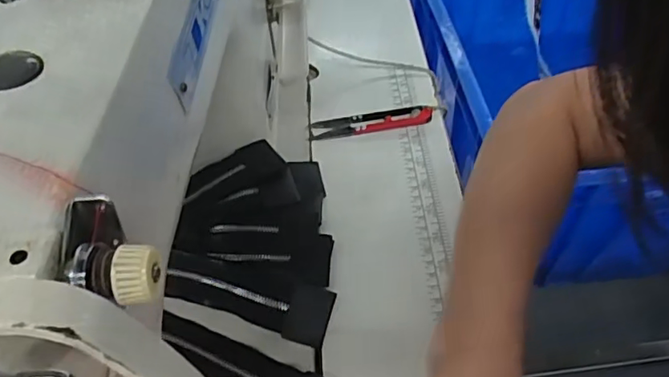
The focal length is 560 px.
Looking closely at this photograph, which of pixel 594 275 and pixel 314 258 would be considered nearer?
pixel 314 258

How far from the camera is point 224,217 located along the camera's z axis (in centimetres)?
38.3

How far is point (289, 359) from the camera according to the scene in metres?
0.339

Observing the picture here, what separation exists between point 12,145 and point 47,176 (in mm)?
15

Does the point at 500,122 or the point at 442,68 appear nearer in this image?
the point at 500,122

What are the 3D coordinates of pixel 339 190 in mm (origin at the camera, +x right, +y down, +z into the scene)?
(4, 2, 433)

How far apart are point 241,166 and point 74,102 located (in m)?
0.227

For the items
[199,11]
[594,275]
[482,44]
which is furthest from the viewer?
[482,44]

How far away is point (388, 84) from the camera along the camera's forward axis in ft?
1.700

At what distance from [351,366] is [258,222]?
113 mm

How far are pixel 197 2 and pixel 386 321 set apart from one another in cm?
21.7

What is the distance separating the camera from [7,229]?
136 mm

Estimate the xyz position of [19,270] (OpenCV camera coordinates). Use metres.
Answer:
(-0.071, 0.019, 0.127)

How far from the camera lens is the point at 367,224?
1.348 feet

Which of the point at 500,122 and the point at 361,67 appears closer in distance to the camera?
the point at 500,122

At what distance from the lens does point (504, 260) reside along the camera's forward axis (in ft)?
1.059

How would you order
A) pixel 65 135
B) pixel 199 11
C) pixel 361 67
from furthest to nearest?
pixel 361 67
pixel 199 11
pixel 65 135

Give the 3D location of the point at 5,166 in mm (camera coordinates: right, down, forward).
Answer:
(-87, -6, 148)

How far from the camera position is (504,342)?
0.930 feet

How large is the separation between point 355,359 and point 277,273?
7.2 centimetres

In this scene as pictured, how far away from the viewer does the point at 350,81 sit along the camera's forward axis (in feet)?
1.739

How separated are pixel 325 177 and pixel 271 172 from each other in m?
0.057

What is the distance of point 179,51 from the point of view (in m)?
0.235
